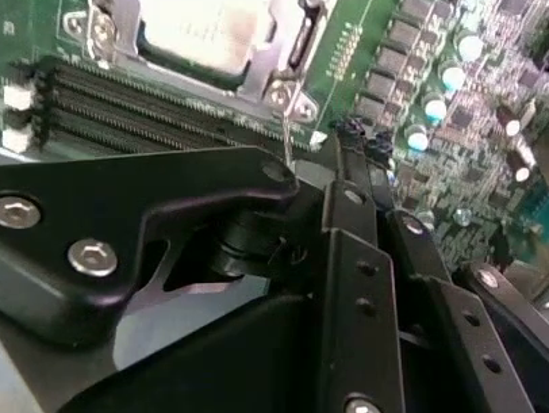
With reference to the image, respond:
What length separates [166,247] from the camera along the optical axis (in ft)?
0.317

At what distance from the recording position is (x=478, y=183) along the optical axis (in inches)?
8.72

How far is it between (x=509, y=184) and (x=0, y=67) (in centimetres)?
21.5

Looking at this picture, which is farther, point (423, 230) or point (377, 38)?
point (377, 38)

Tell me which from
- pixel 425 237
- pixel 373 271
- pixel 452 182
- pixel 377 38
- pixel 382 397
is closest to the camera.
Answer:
pixel 382 397

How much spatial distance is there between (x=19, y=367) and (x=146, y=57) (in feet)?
0.517

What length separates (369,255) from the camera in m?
0.095

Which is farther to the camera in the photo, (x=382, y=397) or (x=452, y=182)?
(x=452, y=182)

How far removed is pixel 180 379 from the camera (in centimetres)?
6.7

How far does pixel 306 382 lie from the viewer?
68 mm

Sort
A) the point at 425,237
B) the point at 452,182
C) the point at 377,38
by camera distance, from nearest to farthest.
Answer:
the point at 425,237
the point at 377,38
the point at 452,182

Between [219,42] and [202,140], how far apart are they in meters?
0.046

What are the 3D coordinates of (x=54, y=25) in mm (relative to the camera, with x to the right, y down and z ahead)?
(-84, -69, 208)

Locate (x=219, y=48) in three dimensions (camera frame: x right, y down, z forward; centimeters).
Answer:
(-2.0, -5.8, 19.6)

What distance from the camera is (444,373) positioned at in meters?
0.082

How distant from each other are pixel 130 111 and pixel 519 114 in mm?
155

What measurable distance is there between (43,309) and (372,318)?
0.045m

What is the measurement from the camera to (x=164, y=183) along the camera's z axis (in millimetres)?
93

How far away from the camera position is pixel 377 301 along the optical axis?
0.275 feet

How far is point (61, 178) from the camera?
0.083m

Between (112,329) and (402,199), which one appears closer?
(112,329)

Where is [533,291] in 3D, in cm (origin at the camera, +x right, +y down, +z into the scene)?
(10.8, 3.6, 21.8)
